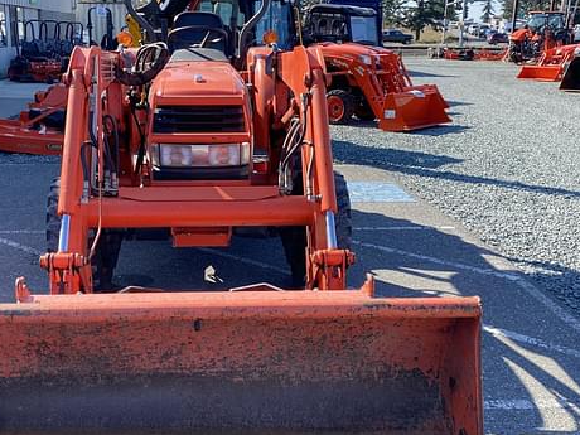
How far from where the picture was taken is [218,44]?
21.1 ft

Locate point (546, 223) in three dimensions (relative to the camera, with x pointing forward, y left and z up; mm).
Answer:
(7756, -2713, -70)

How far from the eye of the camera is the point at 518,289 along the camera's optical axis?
5763mm

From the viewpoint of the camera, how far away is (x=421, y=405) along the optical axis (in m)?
3.26

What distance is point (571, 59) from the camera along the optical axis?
2353 cm

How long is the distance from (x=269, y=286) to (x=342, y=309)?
0.82m

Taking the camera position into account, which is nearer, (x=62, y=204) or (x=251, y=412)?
(x=251, y=412)

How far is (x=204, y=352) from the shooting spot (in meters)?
3.17

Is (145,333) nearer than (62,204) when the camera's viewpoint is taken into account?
Yes

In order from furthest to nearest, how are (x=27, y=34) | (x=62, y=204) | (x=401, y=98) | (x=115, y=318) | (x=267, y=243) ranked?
(x=27, y=34) → (x=401, y=98) → (x=267, y=243) → (x=62, y=204) → (x=115, y=318)

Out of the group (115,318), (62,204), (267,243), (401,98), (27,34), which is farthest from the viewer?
(27,34)

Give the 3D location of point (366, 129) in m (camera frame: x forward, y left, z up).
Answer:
(14.19, -1.50, 1.75)

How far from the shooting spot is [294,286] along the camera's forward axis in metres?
5.27

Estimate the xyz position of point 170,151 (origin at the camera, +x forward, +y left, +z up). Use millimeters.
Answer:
(4795, 818, 450)

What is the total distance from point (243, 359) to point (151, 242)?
363cm

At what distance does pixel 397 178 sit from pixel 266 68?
4.81 m

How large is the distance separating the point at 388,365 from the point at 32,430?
1.64 m

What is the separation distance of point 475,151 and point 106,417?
9997mm

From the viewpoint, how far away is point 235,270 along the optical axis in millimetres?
5980

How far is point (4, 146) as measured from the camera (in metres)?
10.4

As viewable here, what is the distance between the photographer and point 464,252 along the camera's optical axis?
22.0 ft

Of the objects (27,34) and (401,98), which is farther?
(27,34)

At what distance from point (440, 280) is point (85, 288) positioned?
315 centimetres
